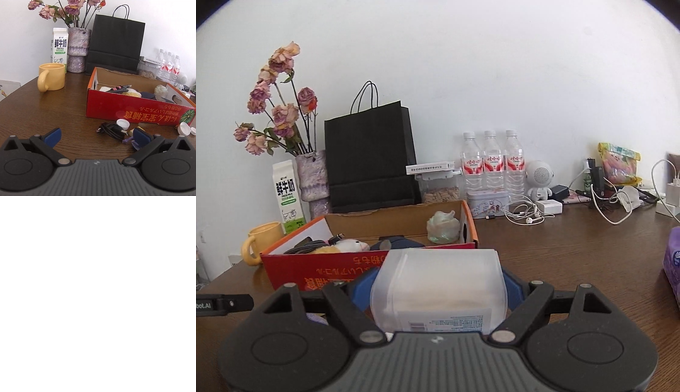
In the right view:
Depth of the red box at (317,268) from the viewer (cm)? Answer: 26.4 cm
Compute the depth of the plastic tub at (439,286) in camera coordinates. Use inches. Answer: 4.3 in
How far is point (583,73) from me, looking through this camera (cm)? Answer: 54.2 cm
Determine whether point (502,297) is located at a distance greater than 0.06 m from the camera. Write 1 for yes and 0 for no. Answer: 1
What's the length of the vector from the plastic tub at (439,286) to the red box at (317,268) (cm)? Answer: 22.6 cm
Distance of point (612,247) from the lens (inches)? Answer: 12.2 in
